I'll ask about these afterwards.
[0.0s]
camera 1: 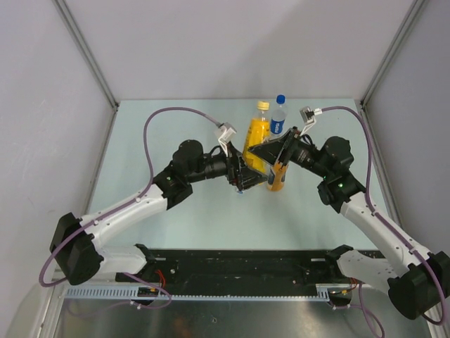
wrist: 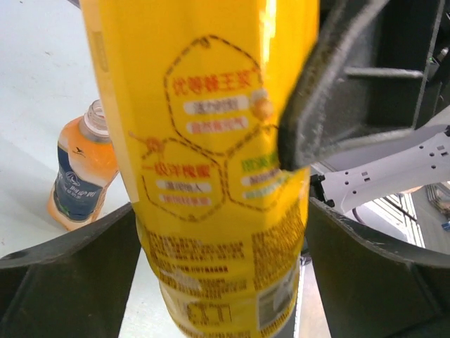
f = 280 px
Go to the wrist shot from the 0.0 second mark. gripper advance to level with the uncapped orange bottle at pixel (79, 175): 3in
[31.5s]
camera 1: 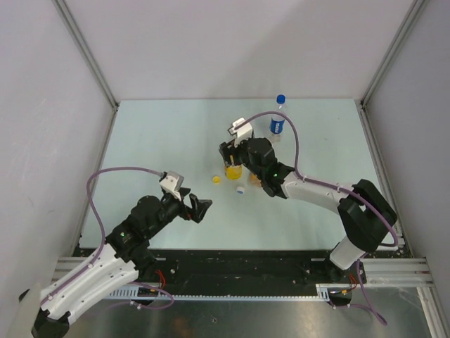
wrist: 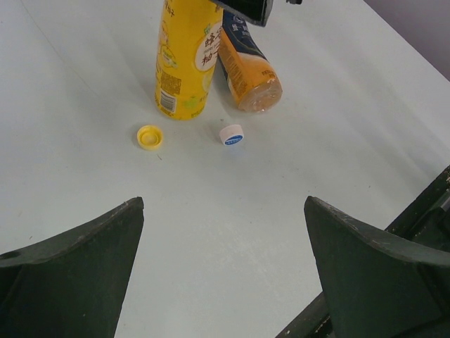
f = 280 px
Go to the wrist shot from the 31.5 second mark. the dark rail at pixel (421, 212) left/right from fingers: Right by 12in
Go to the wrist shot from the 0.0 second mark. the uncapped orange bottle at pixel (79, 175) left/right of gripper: Left
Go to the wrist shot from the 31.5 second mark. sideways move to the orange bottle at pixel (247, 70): Right by 1in
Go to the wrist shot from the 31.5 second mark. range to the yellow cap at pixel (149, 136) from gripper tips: 9in
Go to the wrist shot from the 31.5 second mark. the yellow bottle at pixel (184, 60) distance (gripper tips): 7in
